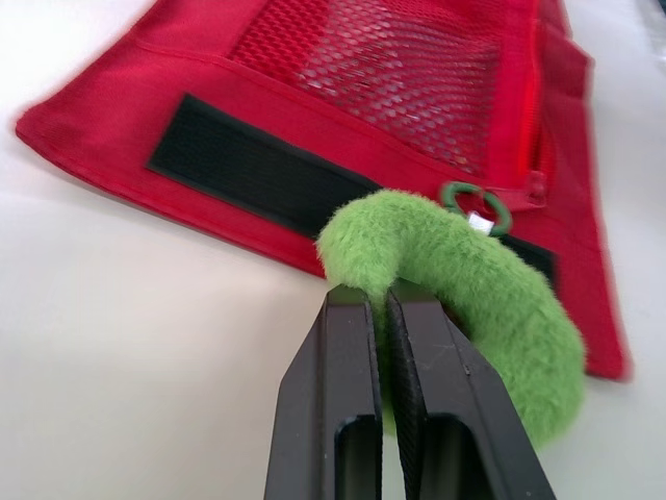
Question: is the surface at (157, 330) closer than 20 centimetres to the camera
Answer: yes

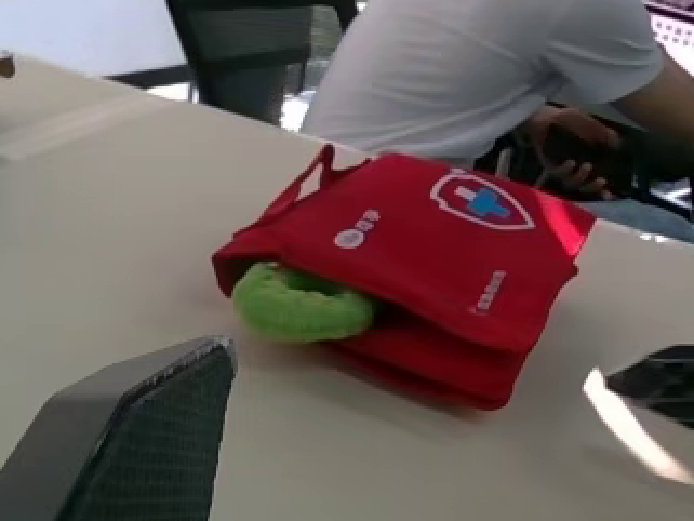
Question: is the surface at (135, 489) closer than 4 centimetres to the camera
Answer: no

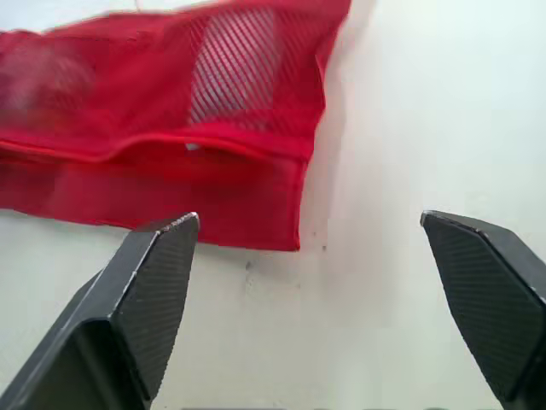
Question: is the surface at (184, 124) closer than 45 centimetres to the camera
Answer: yes

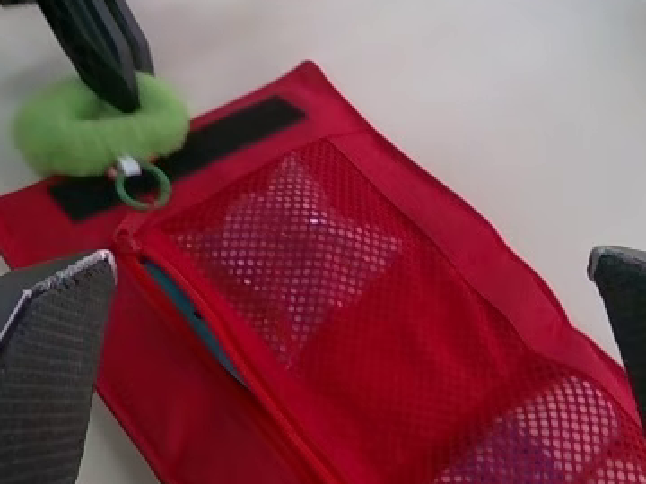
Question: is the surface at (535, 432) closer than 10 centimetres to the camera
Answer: no

